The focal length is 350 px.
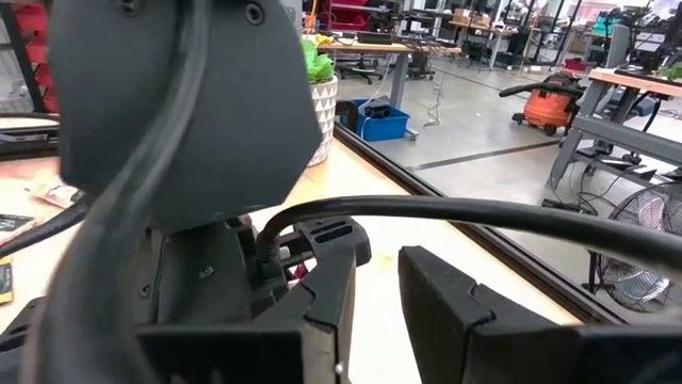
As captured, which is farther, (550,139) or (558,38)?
(558,38)

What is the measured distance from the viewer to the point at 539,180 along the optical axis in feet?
7.935

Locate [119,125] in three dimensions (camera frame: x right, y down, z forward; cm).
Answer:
(-4.9, -1.5, 7.5)

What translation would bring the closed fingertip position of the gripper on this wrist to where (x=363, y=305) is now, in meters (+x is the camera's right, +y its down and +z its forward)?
(0.008, 0.084, 0.202)

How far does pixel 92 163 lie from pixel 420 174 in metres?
2.312

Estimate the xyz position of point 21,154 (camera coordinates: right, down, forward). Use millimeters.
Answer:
(-433, -52, 457)

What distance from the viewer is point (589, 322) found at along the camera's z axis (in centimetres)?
31.4

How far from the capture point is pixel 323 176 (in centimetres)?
51.1

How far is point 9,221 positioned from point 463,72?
18.995 feet

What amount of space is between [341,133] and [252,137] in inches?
21.53

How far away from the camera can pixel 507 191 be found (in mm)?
2230

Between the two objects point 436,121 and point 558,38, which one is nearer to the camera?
point 436,121

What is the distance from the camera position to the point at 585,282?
154.7cm

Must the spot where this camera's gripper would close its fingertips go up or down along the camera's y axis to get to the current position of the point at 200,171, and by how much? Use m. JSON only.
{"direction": "up", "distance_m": 0.024}

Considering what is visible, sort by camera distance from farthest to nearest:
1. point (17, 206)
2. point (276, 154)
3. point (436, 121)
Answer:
1. point (436, 121)
2. point (17, 206)
3. point (276, 154)

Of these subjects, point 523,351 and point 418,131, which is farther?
point 418,131

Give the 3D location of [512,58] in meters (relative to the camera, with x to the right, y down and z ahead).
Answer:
(2.392, -1.908, 4.814)

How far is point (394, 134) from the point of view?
2793mm

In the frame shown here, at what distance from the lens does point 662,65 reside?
202.1 centimetres

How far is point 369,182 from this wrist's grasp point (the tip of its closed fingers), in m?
0.404

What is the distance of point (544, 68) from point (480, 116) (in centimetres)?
196.7

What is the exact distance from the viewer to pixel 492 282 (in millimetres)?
355

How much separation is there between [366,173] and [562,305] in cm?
30.5

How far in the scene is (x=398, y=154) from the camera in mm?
2548

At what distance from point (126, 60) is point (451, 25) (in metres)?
5.697

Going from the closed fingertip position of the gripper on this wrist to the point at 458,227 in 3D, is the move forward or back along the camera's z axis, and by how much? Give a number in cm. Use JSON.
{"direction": "forward", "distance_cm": 31.9}

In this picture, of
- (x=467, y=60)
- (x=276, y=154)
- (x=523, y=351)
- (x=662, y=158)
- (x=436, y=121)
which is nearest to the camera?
(x=523, y=351)
